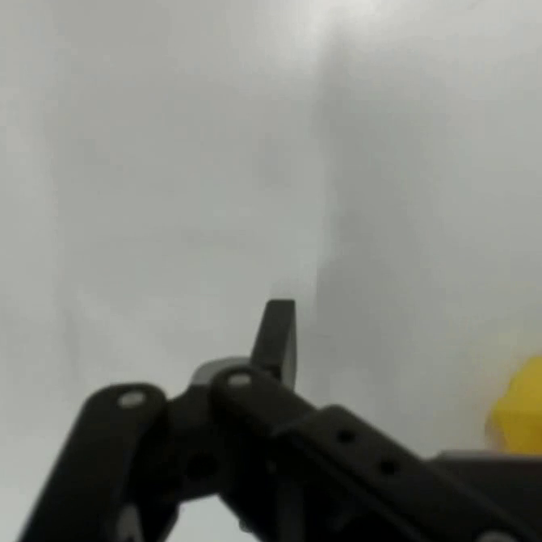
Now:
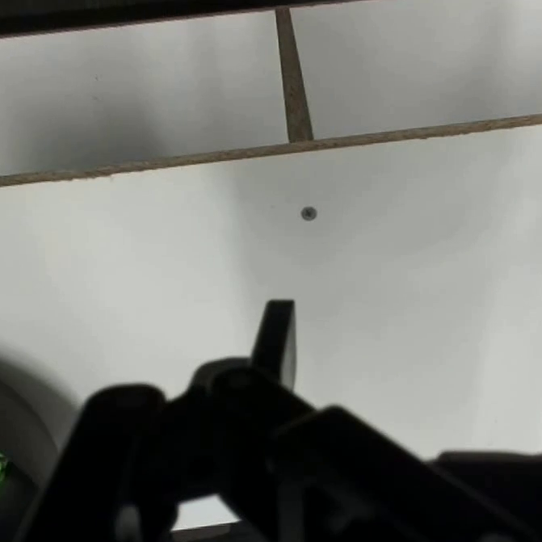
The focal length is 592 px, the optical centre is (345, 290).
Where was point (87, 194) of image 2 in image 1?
out of view
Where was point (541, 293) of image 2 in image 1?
out of view
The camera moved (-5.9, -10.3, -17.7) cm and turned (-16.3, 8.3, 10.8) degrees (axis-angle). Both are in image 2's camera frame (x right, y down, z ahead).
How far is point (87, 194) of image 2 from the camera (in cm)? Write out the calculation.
In image 1: out of view, so can't triangulate
Depth by eye: about 28.3 cm
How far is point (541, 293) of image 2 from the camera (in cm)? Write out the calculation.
In image 1: out of view, so can't triangulate
Depth by eye: about 35.5 cm
